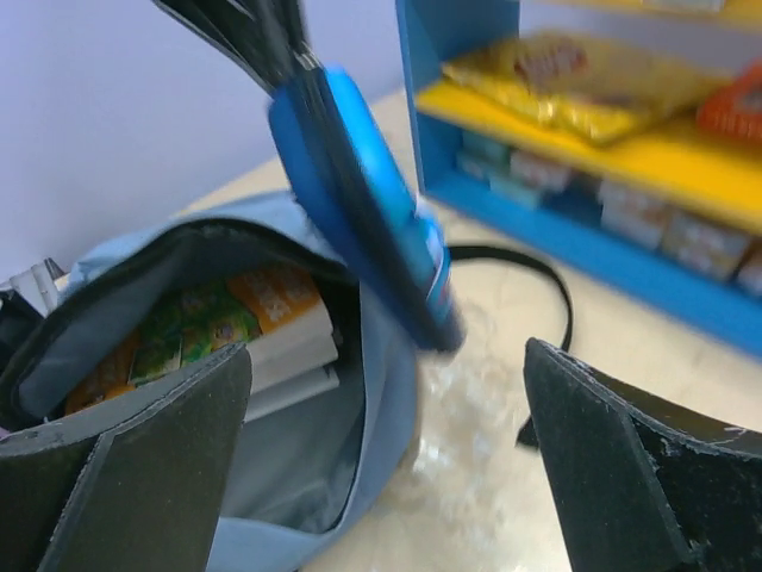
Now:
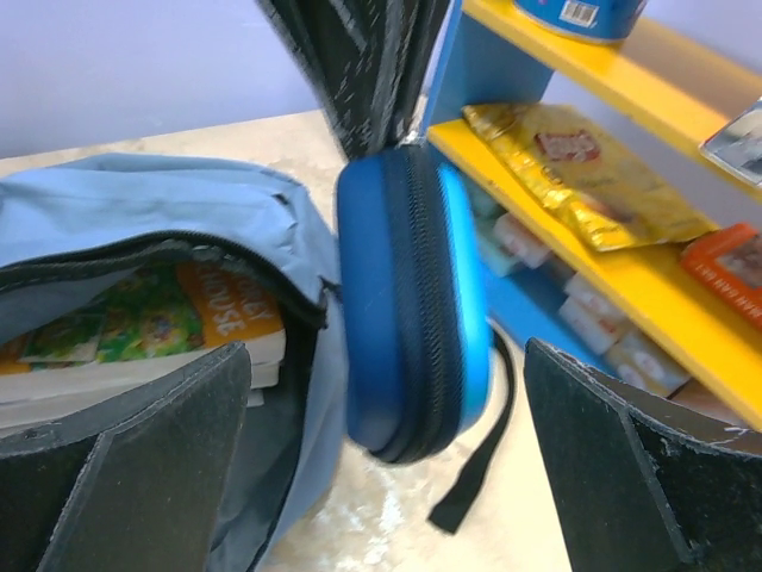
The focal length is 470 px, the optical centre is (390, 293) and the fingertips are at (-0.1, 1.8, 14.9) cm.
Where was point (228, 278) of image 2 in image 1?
[269, 277]
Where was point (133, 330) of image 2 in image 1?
[205, 339]
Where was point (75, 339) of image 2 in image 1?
[164, 358]
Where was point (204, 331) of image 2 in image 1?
[260, 324]
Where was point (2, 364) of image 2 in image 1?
[117, 389]
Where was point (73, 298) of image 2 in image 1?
[134, 304]
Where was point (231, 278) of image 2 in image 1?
[272, 276]
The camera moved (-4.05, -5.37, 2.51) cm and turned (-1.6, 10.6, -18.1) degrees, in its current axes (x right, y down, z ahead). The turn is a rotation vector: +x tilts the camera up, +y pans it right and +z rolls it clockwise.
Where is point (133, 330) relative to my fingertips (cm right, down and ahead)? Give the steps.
Same point in image 1: (205, 339)
Lens distortion: small
Without the rotation = (205, 339) rotated by (1.6, -10.6, 18.1) degrees = (93, 250)
Shift in y = 250 - 330 = -80 px
Pixels from centre = 250 - 293 = -43 px
Depth = (focal length · move down - pixels from centre · move ahead) / shift = (470 · (-5.37) - (-43) · 2.51) / (-80) = (-2523.9 - (-107.93)) / (-80) = -2415.97 / (-80) = 30.2 cm
Right of the camera = (x - centre x) · depth / focal length = (133 - 390) · 30.2 / 470 = -16.5 cm
Down from the camera = (y - centre y) · depth / focal length = (330 - 293) · 30.2 / 470 = 2.4 cm
From the fingertips = (right, down, depth) - fingertips = (-16.5, 2.4, 30.2) - (-0.1, 1.8, 14.9) = (-16.4, 0.6, 15.3) cm
Would closing now pinch that exact spot? no
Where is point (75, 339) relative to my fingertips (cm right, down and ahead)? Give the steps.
Same point in image 1: (164, 358)
Lens distortion: small
Without the rotation = (164, 358) rotated by (1.6, -10.6, 18.1) degrees = (38, 255)
Shift in y = 255 - 339 = -84 px
Pixels from centre = 255 - 293 = -38 px
Depth = (focal length · move down - pixels from centre · move ahead) / shift = (470 · (-5.37) - (-38) · 2.51) / (-84) = (-2523.9 - (-95.38)) / (-84) = -2428.52 / (-84) = 28.9 cm
Right of the camera ≈ -19.7 cm
Down from the camera ≈ 2.8 cm
From the fingertips = (right, down, depth) - fingertips = (-19.7, 2.8, 28.9) - (-0.1, 1.8, 14.9) = (-19.6, 1.0, 14.0) cm
Would closing now pinch that exact spot? no
